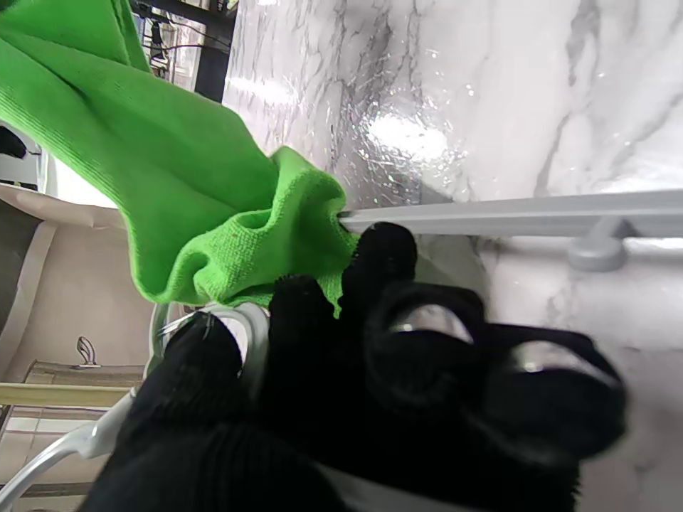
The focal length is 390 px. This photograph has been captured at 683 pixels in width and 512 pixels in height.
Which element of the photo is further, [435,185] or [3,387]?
[3,387]

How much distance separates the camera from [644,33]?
0.133 m

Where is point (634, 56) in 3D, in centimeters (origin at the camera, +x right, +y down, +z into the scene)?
(9.5, -6.4, 13.5)

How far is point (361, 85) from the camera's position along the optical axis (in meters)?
0.294

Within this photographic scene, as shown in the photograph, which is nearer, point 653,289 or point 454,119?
point 653,289

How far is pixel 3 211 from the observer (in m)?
0.724

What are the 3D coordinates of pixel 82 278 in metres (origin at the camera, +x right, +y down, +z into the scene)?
(-0.496, 0.042, 0.703)

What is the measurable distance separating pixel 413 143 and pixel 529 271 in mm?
107

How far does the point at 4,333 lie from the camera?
1.889 feet

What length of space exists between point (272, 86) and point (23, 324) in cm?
56.1

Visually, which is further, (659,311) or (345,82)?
(345,82)

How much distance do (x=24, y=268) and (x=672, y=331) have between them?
2.824ft

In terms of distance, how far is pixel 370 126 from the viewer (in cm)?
27.7

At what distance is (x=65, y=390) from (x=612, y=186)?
0.343 m

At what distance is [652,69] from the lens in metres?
0.130

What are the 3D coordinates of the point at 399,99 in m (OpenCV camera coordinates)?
(0.035, -0.097, 0.249)

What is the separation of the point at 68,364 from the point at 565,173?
2.322 ft

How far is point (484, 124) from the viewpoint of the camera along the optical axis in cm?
18.7

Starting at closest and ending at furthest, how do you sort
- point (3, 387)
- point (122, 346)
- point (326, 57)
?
point (3, 387), point (326, 57), point (122, 346)

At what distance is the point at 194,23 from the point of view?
1111 mm

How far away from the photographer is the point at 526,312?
15.8 cm

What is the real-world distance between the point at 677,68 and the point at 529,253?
7.0cm

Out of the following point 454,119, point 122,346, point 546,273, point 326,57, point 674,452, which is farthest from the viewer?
point 122,346
